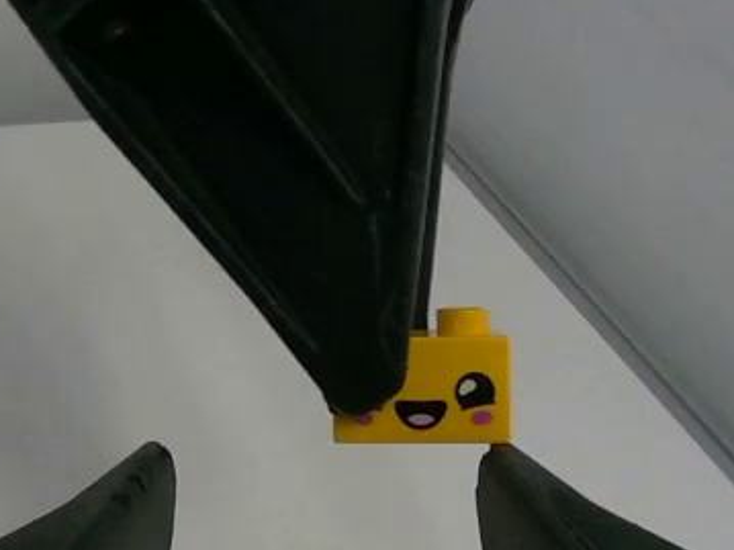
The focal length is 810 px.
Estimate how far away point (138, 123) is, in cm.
12.3
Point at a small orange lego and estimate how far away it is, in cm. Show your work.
Pixel: (452, 399)
Edges: (422, 334), (422, 442)
Size in pixels = 442 − 334 = 108 px
Physical size ≈ 1.9 cm
Depth = focal length × physical size ÷ size in pixels = 810 × 1.9 ÷ 108 = 14.2 cm
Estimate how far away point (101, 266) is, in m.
0.543
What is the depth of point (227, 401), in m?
0.492
